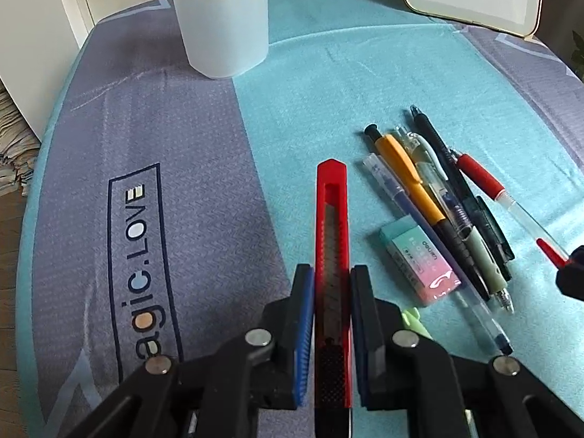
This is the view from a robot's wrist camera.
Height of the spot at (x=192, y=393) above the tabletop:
7.8 cm
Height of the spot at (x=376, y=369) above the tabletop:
7.8 cm
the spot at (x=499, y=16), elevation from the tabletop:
2.1 cm
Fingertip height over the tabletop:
3.1 cm
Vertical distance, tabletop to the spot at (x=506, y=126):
0.0 cm
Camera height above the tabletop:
15.9 cm
